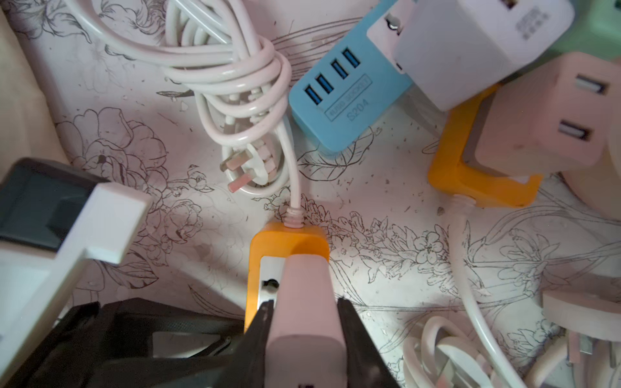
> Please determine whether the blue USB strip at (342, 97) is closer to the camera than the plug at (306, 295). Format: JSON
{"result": false}
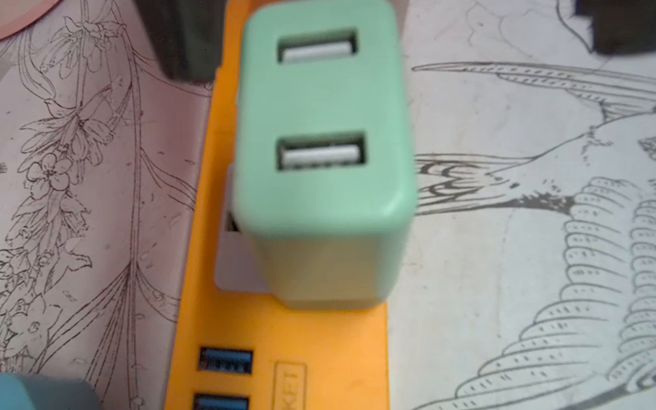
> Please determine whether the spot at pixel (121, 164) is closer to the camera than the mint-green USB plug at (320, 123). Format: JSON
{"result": false}
